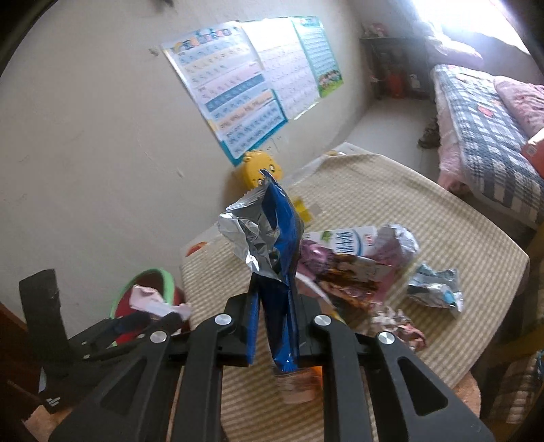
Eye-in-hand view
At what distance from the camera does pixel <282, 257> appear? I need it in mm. About 104 mm.
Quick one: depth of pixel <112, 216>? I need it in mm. About 511 mm.
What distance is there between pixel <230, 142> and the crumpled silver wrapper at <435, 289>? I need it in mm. About 790 mm.
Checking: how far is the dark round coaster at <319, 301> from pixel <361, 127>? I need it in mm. No dark round coaster in view.
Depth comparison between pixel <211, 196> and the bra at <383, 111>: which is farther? Not in this picture.
